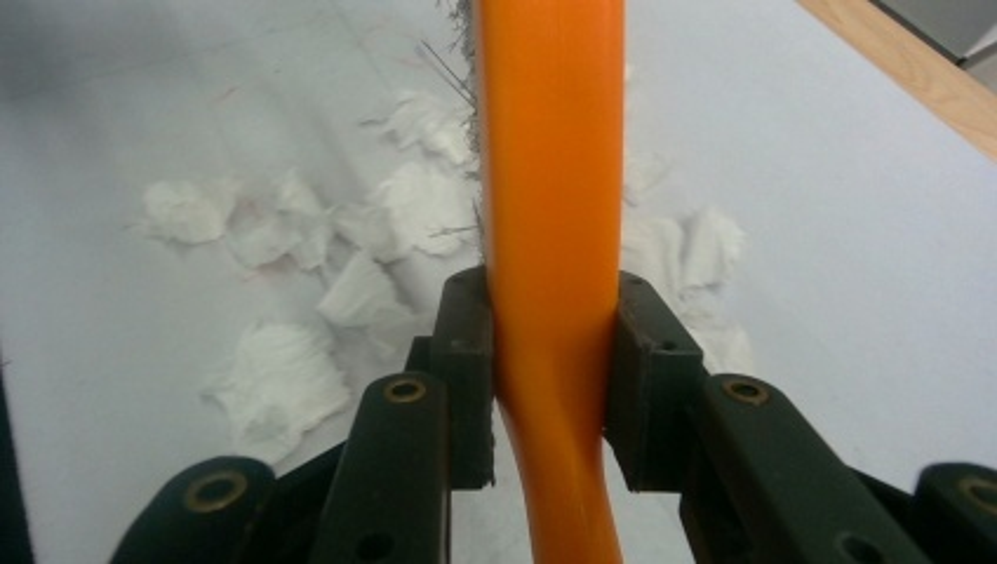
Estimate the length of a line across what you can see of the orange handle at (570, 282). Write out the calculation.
True span ≈ 2.2 cm
Endpoints: (490, 282), (617, 282)
Span in the image = 617 − 490 = 127 px
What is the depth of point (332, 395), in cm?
20.1
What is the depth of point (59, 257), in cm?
22.1
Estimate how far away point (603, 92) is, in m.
0.078
